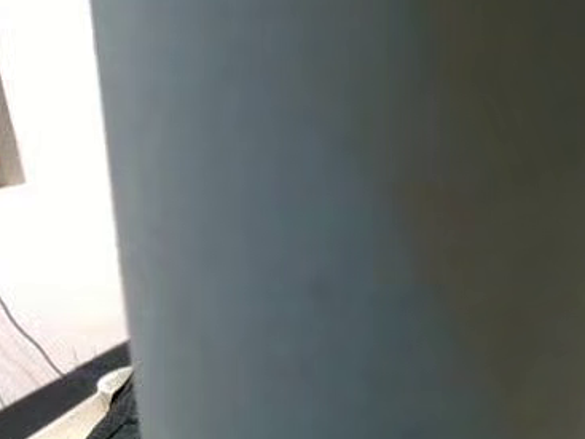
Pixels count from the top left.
measured depth of the point at (190, 417): 0.052 m.
the point at (413, 336) range from camera: 0.044 m.
the point at (416, 336) depth (from camera): 0.044 m.
the point at (273, 324) depth (from camera): 0.046 m.
sensor-to-point at (246, 114) distance: 0.042 m.
est. distance the point at (273, 324) to the point at (413, 336): 0.010 m.
viewer distance to the point at (249, 181): 0.043 m.
